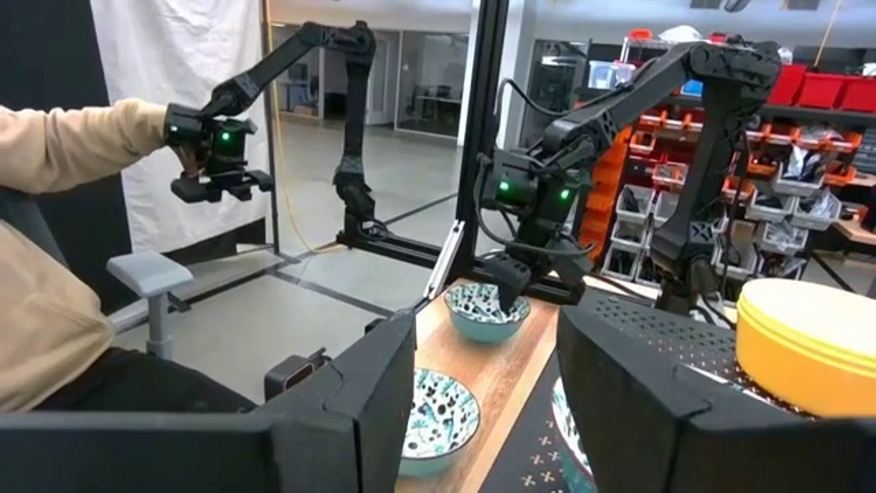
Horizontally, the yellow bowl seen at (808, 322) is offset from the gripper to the right.
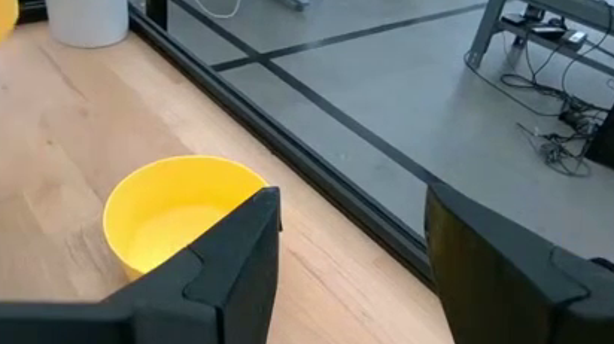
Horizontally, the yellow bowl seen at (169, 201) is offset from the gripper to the left.
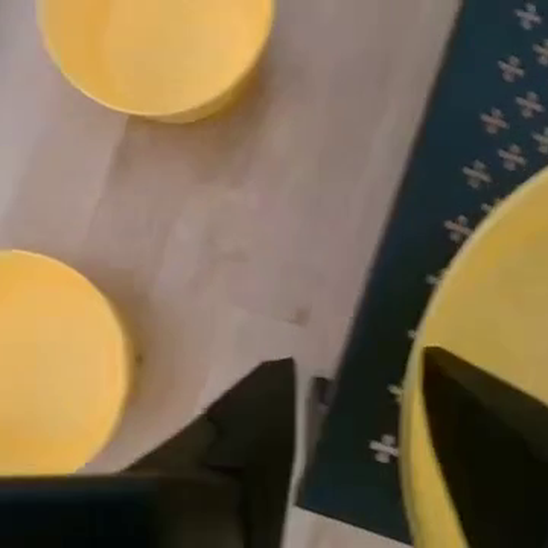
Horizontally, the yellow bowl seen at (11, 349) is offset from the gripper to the left.
